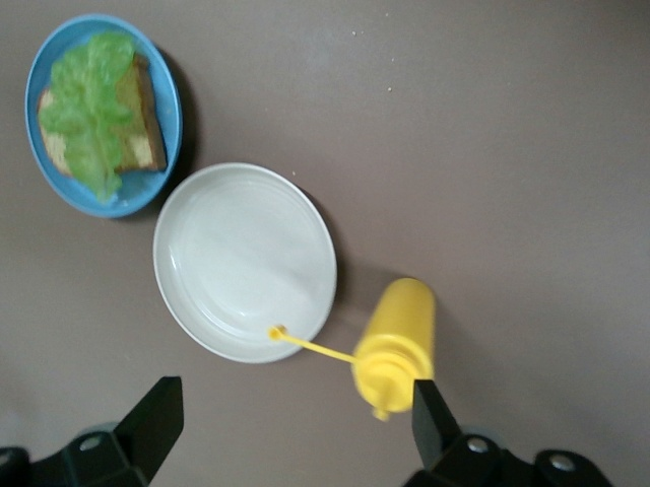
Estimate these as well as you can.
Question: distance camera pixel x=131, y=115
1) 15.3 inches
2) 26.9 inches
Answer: 1

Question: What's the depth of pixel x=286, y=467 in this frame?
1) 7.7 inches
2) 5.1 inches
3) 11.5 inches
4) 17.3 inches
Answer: 4

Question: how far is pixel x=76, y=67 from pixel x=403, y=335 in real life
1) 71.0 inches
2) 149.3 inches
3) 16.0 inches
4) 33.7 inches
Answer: 3

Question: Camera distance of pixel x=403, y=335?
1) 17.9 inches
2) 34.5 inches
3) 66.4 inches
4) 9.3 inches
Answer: 4

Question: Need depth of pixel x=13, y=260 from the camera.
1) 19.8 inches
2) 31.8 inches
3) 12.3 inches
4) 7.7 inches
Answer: 1

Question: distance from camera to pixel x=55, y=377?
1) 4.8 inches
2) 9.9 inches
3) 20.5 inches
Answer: 3

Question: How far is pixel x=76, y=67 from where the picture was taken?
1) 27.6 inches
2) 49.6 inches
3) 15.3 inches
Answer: 3

